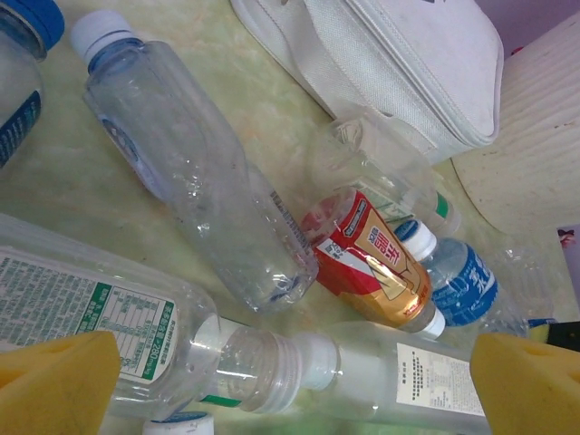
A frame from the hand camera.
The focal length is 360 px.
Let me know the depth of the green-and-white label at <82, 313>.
I'd estimate 12.3 cm.
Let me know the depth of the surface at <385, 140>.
I'd estimate 27.1 cm.
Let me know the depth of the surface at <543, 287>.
I'd estimate 50.6 cm.
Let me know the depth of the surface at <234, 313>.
I'd estimate 22.0 cm.
